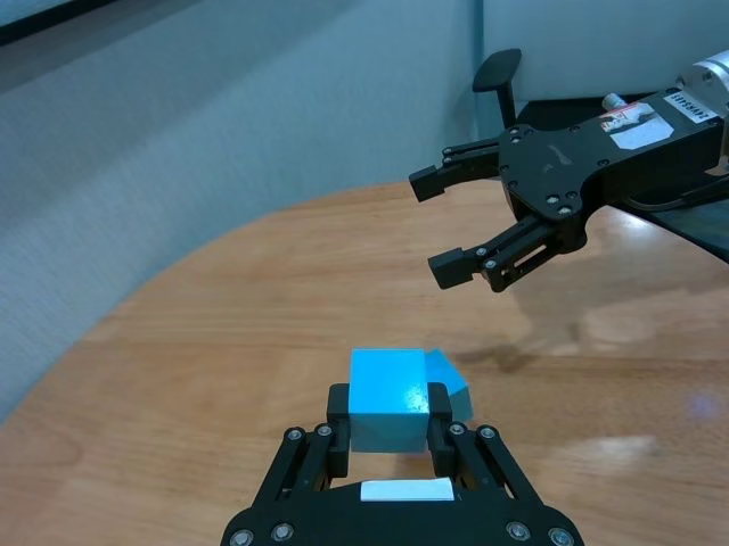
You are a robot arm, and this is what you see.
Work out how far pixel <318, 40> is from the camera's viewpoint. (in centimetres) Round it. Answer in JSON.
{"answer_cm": 67}
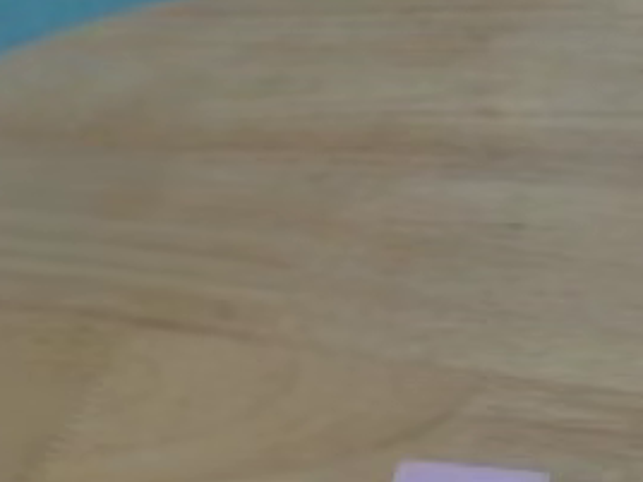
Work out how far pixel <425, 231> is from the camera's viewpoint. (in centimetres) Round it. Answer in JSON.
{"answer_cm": 28}
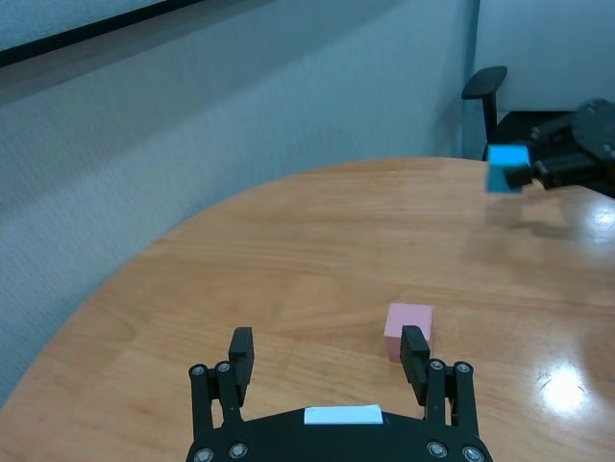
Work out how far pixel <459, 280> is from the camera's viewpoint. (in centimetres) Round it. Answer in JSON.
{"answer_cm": 32}
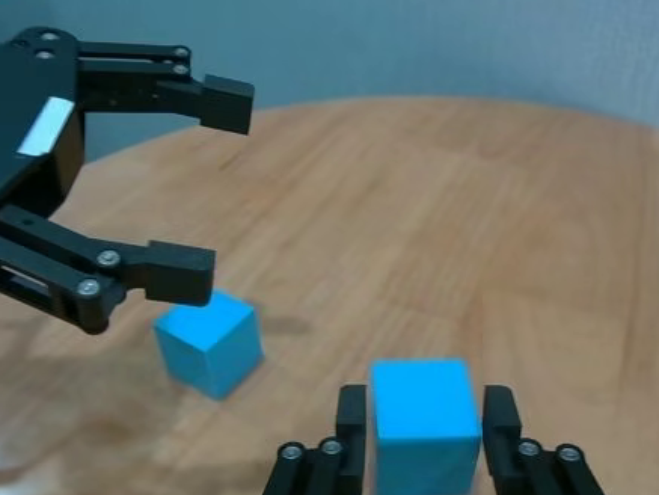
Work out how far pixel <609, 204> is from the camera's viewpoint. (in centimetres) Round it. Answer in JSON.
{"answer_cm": 36}
